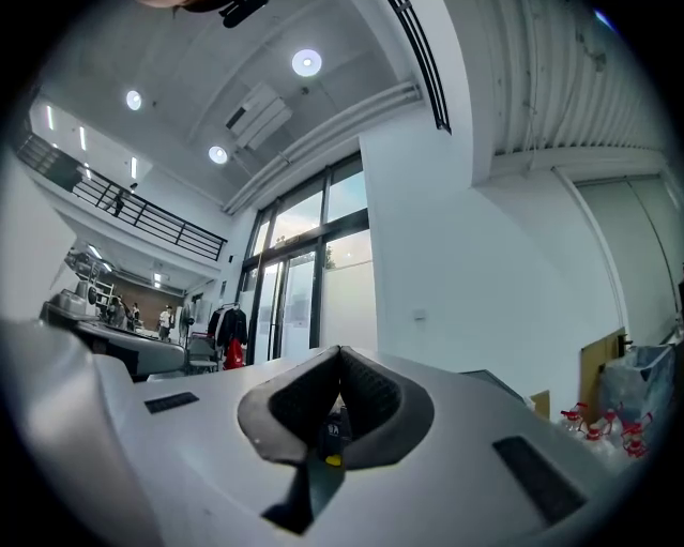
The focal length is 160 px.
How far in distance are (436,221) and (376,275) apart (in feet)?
2.630

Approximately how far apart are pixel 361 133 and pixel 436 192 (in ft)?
7.989

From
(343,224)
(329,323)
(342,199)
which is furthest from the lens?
(342,199)

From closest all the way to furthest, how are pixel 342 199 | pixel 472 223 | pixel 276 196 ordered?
1. pixel 472 223
2. pixel 342 199
3. pixel 276 196

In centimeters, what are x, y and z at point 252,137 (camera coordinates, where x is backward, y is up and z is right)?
(-307.6, 352.7, -234.5)

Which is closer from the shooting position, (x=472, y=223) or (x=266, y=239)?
(x=472, y=223)

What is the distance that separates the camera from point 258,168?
13.809ft

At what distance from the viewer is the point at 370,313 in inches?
72.59

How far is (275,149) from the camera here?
3.722 meters

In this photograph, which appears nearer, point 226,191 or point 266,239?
point 266,239

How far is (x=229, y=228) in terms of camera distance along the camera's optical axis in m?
4.948

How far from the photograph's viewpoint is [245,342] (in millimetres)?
2763

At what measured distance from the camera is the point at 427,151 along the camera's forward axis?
1674 millimetres

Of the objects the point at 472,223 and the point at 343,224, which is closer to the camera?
the point at 472,223

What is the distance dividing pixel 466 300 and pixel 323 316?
5.565ft

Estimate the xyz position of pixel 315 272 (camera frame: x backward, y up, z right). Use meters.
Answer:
(-2.462, 0.016, -0.413)

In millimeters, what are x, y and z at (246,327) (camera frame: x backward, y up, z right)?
(-2880, -1085, -1897)

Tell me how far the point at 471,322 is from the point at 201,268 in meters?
5.866

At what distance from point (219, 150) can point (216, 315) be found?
14.037 ft

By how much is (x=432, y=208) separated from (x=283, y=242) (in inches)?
105.95

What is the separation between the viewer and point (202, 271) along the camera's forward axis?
3874 mm

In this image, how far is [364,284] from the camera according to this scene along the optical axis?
2.018 m

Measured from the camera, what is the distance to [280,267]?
2.974m
